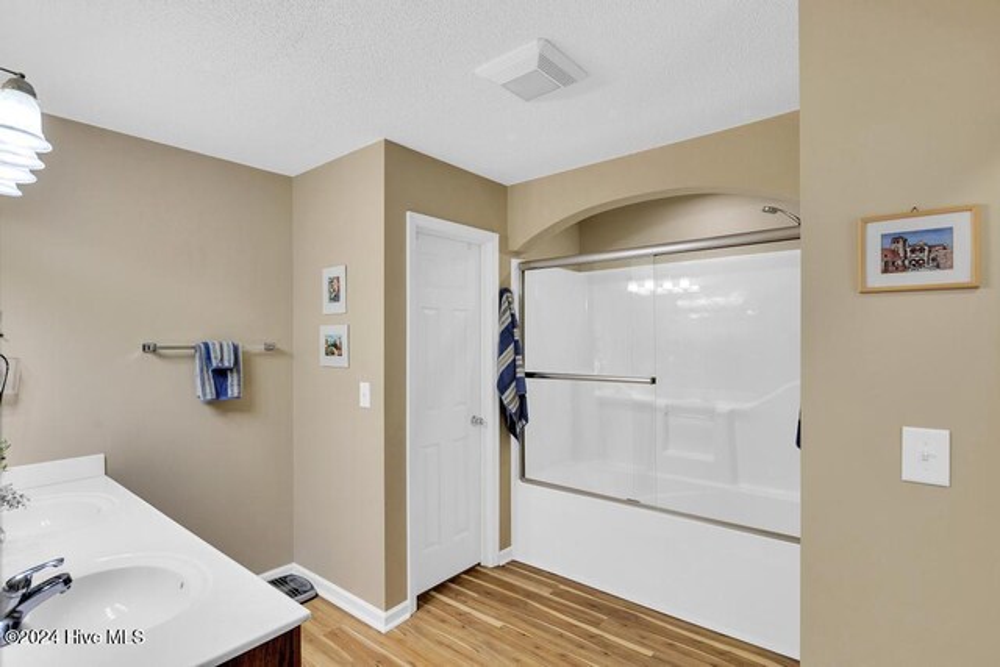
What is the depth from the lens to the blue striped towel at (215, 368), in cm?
268.9
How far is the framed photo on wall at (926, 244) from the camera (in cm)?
116.1
